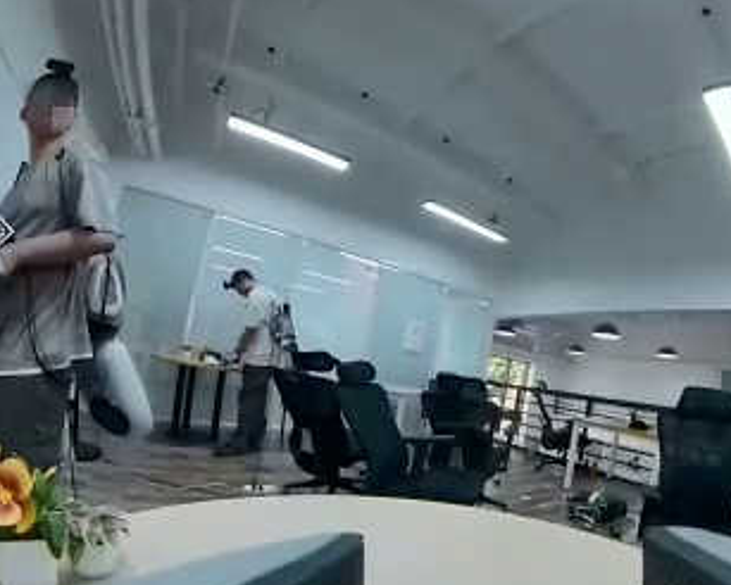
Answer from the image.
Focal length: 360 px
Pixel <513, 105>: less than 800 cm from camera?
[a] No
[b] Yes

b

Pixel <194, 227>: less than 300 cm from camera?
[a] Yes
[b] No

b

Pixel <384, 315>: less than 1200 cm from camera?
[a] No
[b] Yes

b

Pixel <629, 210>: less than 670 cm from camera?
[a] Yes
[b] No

a

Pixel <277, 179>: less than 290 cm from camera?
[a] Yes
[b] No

b

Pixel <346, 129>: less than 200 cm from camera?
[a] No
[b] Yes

a

